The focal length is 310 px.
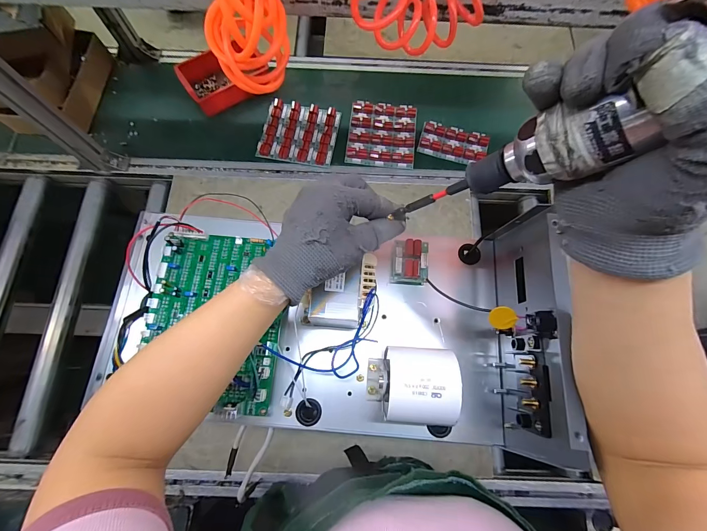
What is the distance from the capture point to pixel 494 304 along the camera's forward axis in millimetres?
422

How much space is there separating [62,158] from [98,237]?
241 mm

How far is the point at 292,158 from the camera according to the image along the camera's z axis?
759mm

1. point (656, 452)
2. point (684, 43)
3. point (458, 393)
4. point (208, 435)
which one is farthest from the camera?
point (208, 435)

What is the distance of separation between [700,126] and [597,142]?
0.04 meters

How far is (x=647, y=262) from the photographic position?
0.16m

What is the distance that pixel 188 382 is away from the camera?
0.23m

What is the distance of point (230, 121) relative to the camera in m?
0.79

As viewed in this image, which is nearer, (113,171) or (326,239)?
(326,239)

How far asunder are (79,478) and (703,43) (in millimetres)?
370

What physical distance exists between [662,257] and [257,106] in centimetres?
87.2

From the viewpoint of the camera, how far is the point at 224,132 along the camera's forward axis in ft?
2.56

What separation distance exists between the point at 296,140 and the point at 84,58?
1.926 ft

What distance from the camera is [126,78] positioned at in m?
0.86

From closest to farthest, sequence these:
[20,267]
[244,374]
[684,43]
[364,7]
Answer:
[684,43] → [244,374] → [364,7] → [20,267]

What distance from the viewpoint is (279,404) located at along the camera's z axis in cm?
37.4

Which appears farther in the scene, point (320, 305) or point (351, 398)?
point (351, 398)

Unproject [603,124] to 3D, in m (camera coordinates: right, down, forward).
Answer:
(0.112, -0.063, 0.141)

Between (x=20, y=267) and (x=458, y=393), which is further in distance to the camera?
(x=20, y=267)

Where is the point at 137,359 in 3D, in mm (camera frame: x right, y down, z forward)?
(-160, 69, 233)

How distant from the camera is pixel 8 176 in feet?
2.65

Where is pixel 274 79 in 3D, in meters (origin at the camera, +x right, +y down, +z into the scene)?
(-0.100, -0.236, 0.400)

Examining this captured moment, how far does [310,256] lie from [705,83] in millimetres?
214
